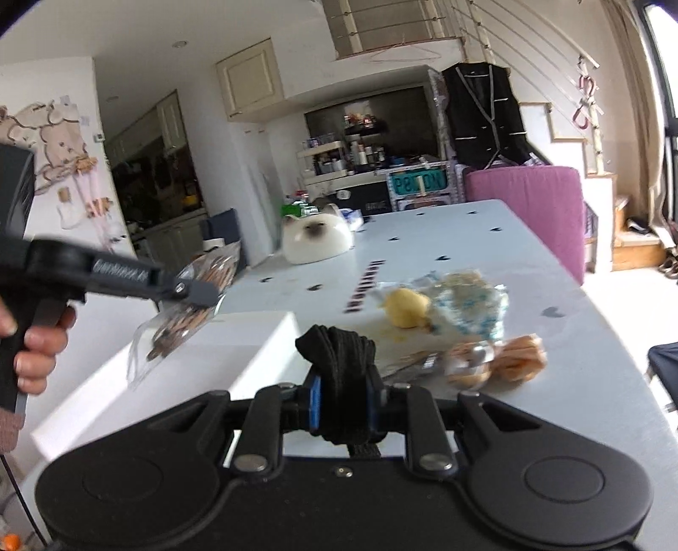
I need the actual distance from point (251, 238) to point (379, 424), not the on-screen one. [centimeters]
Estimated: 237.8 centimeters.

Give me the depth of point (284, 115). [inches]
The depth is 87.0 inches.

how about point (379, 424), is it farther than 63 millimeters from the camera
yes

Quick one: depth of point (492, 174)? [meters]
Close to 1.547 meters.

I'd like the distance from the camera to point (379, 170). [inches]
75.0 inches, roughly.

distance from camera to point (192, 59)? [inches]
Roughly 61.0 inches from the viewpoint.

